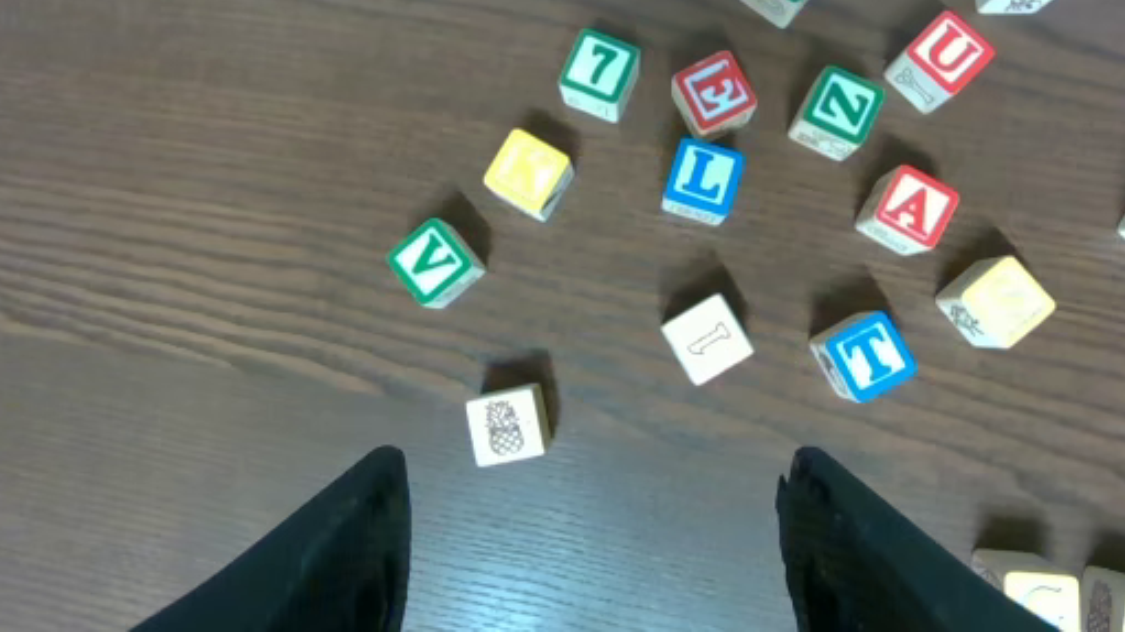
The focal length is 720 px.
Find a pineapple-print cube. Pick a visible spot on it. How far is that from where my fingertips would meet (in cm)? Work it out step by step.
Where the fingertips would meet: pixel (581, 490), depth ≈ 9.5 cm
Pineapple-print cube: pixel (507, 415), depth ≈ 31.4 cm
Forward = object depth − fingertip depth = 31.4 − 9.5 = 21.9 cm
Right of the fingertips ≈ -3.5 cm
Down from the fingertips ≈ 4.4 cm
Straight-line distance = √(forward² + right² + down²) = √(21.9² + (-3.5)² + 4.4²) = 22.6 cm
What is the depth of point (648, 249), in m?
0.350
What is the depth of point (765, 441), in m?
0.335
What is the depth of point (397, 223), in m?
0.360
